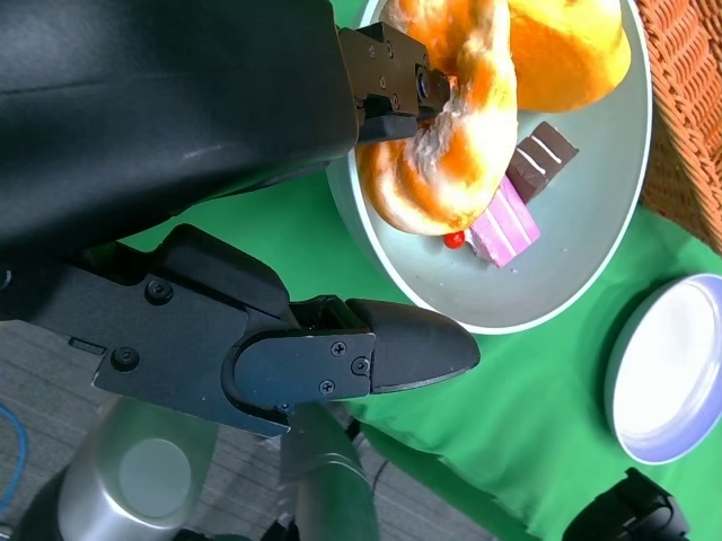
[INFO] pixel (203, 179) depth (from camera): 6 cm.
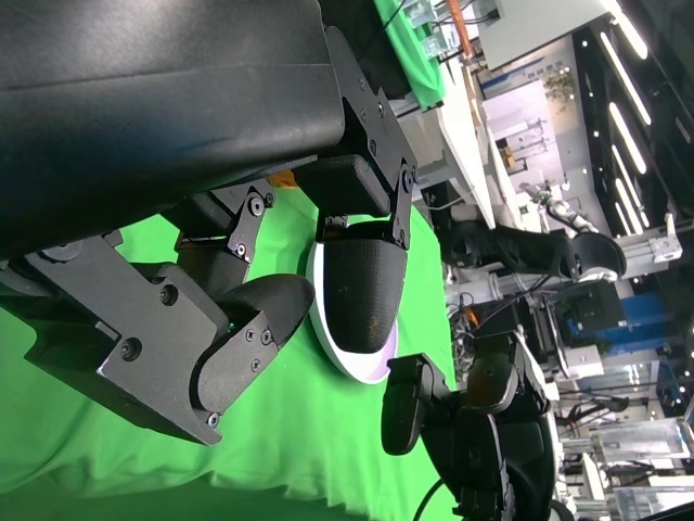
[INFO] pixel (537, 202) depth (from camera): 272 cm.
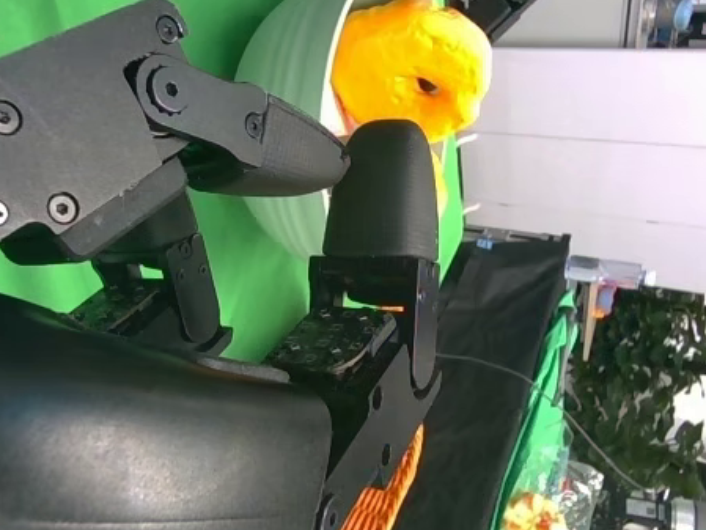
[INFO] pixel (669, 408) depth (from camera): 393 cm.
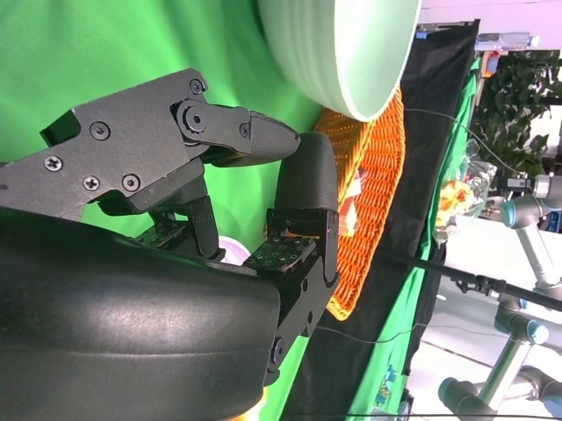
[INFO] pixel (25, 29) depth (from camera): 15 cm.
